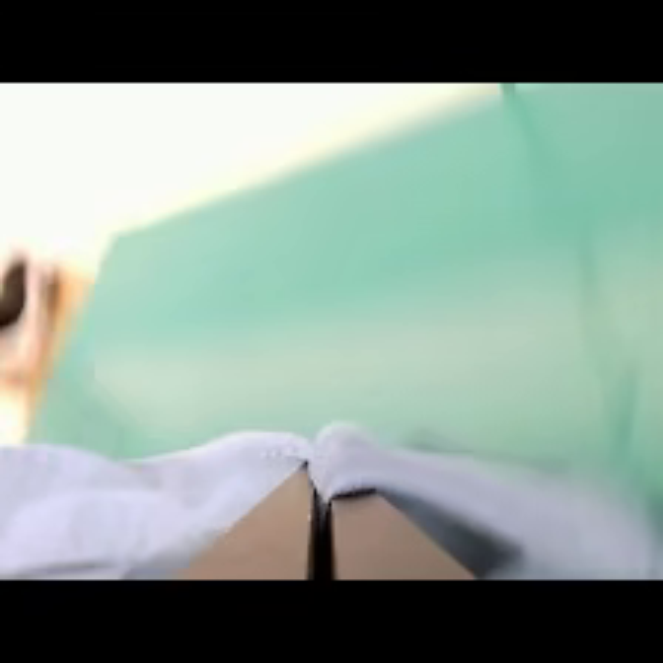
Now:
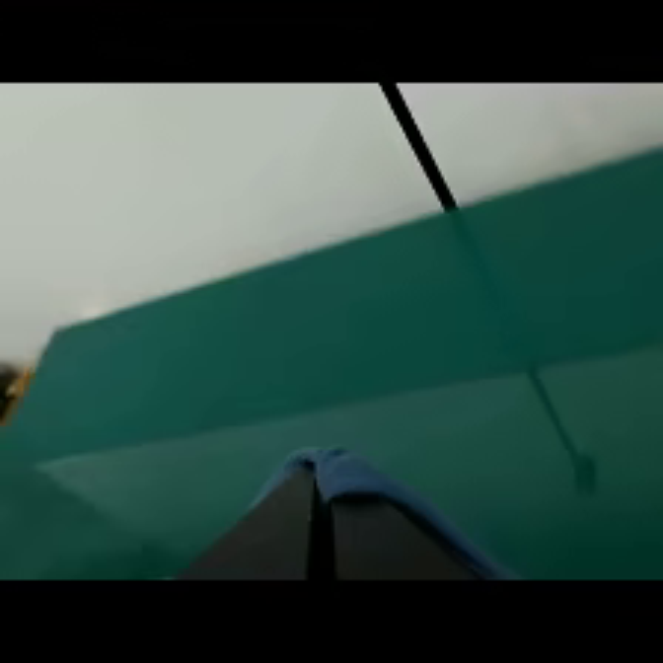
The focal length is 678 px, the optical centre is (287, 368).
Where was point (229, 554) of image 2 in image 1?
on the gripper
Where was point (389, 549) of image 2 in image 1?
on the gripper
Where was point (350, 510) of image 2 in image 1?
on the gripper
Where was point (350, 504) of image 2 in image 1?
on the gripper
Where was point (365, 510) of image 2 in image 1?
on the gripper
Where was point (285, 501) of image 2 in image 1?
on the gripper
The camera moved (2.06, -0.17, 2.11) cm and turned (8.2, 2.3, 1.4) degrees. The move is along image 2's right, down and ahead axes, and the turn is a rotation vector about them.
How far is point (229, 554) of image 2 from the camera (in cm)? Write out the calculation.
Match in image 1: it moves with the camera, so can't triangulate
Estimated depth ≈ 11.4 cm
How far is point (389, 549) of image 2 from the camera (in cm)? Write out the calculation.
Match in image 1: it moves with the camera, so can't triangulate
Estimated depth ≈ 11.5 cm
